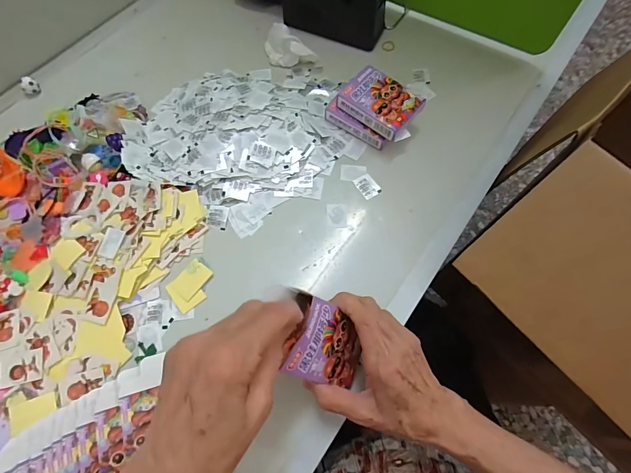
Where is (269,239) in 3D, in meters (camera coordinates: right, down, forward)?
(-0.054, 0.003, 0.418)

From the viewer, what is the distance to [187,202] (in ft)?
1.390

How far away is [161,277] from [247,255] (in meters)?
0.097

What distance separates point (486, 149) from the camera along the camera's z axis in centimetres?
45.2

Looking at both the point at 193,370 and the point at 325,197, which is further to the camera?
the point at 325,197

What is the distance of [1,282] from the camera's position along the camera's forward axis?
0.388 metres

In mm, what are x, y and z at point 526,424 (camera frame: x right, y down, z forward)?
(533, 476, 898)

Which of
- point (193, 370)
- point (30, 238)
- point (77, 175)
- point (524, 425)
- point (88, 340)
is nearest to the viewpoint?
point (193, 370)

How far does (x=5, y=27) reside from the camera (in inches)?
21.35

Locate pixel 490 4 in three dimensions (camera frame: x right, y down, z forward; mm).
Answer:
(256, -339, 517)

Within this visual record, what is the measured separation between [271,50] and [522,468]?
1.880 ft

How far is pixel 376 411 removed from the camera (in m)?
0.291

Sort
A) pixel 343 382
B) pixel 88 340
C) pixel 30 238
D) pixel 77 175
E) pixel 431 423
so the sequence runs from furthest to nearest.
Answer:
pixel 77 175, pixel 30 238, pixel 88 340, pixel 343 382, pixel 431 423

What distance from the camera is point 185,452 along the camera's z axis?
177 millimetres

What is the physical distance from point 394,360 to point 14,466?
1.033ft

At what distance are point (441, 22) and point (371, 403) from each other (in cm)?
57.1

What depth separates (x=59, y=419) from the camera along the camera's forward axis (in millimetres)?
307

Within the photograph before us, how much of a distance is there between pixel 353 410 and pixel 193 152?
33.7 centimetres

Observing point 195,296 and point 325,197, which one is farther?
point 325,197

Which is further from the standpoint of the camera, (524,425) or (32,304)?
(524,425)

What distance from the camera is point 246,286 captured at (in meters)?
0.394

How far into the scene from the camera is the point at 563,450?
2.879 ft

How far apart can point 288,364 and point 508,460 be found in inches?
7.69
